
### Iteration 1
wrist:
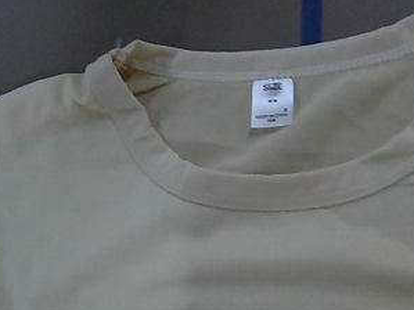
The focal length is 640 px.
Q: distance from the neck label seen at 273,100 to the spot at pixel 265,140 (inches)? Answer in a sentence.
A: A string stretched from the neck label seen at 273,100 to the spot at pixel 265,140 would measure 0.8 inches.

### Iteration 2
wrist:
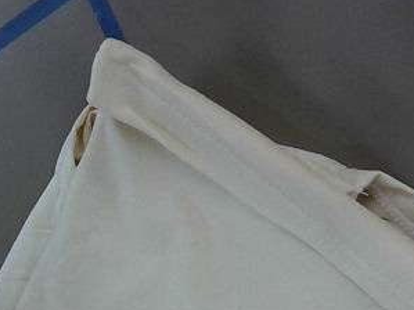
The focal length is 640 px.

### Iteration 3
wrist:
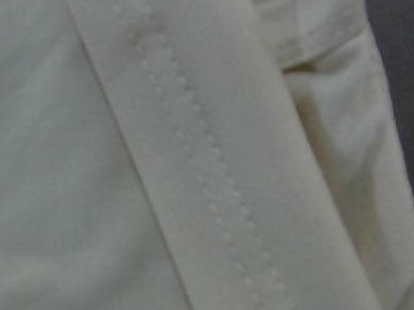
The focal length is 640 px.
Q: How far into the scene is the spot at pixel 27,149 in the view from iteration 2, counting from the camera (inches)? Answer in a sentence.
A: The distance between the camera and the spot at pixel 27,149 in the view from iteration 2 comes out to 14.0 inches.
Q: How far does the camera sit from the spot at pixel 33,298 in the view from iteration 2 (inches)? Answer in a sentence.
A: The range from the camera to the spot at pixel 33,298 in the view from iteration 2 is 14.1 inches.
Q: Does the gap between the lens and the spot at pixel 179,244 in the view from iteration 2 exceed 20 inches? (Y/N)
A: N.
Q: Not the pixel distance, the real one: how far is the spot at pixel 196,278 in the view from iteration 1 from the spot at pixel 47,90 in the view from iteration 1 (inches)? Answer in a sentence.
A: Measured point to point, the spot at pixel 196,278 in the view from iteration 1 and the spot at pixel 47,90 in the view from iteration 1 are 5.3 inches apart.
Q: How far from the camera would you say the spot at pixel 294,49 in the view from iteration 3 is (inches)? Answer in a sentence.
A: The picture puts the spot at pixel 294,49 in the view from iteration 3 at a depth of 5.8 inches.
